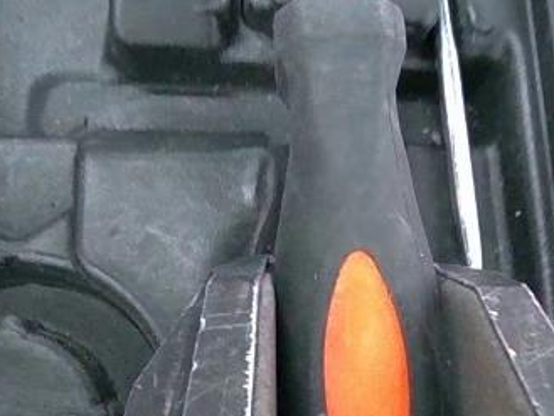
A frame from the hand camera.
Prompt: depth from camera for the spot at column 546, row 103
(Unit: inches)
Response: The depth is 5.2 inches.

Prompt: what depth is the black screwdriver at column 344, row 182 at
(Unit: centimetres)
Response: That's 8.7 centimetres.

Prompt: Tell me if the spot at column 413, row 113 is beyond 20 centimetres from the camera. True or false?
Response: false

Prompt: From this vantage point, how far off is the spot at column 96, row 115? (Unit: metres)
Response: I'd estimate 0.134 metres.

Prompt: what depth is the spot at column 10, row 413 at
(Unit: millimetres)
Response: Its depth is about 105 millimetres.

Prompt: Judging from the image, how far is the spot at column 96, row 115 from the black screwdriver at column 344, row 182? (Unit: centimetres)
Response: Around 6.5 centimetres.

